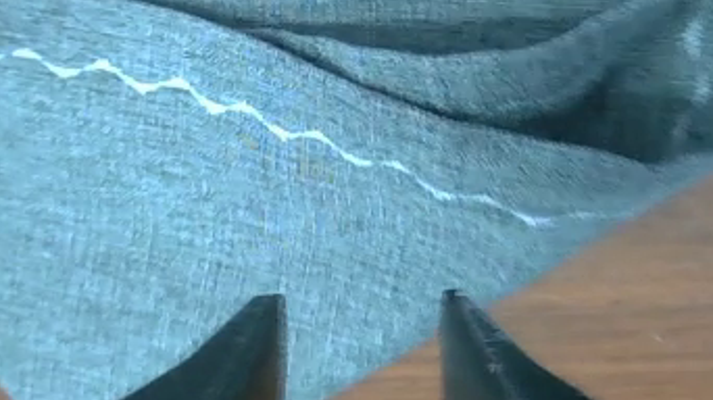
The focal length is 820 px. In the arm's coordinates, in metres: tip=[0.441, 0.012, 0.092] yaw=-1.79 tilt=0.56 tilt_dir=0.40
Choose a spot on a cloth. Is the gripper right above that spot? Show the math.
Cloth: pixel (149, 13)
Where the gripper would land: (460, 168)
Offset right in the picture: about -0.090 m
Offset up in the picture: about 0.034 m
Picture right, in the arm's axes = (cos(yaw), sin(yaw)) = (cos(-1.79), sin(-1.79)) = (-0.217, -0.976)
Picture up, in the arm's axes = (-sin(yaw), cos(yaw)) = (0.976, -0.217)
Move = offset right * picture right + offset up * picture up = -0.090 * (-0.217, -0.976) + 0.034 * (0.976, -0.217) = (0.053, 0.080) m
New position = tip + move = (0.441, 0.012) + (0.053, 0.080) = (0.494, 0.092) m
Distance to move = sqrt(0.053^2 + 0.080^2) = 0.096 m
Lined up (within 0.02 m)? 0.096 >= 0.02, so no
